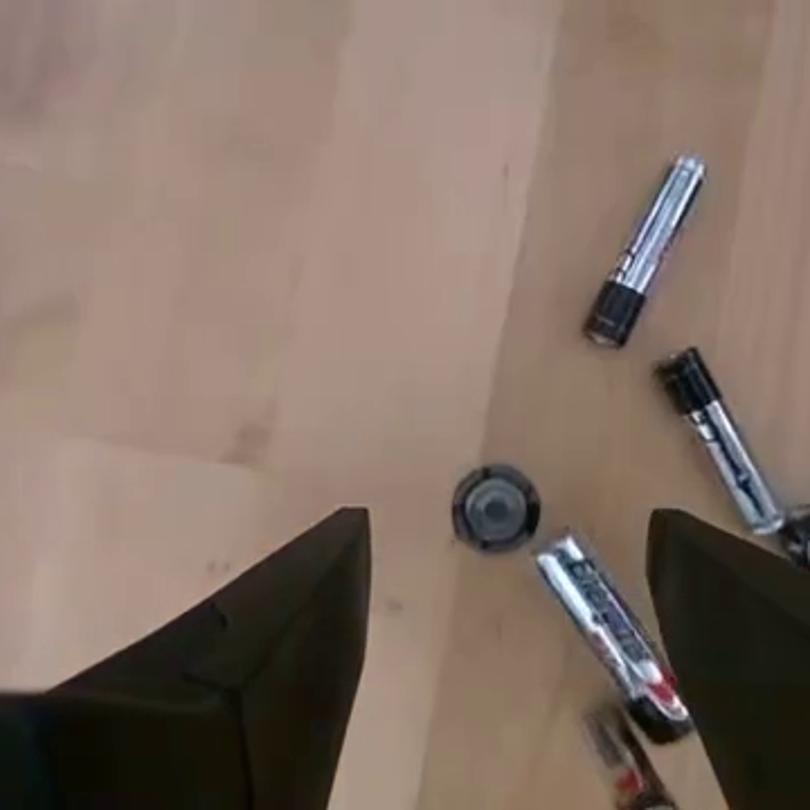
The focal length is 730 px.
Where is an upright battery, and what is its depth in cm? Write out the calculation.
Position in the image: (498, 507)
Endpoints: (453, 508), (541, 508)
Apparent span = 541 - 453 = 88 px
True span ≈ 1.8 cm
Distance from the camera = focal length × true span / apparent span = 730 × 1.8 / 88 = 14.9 cm
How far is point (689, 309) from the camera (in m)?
0.154
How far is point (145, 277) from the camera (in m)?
0.152
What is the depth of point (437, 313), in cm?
15.3
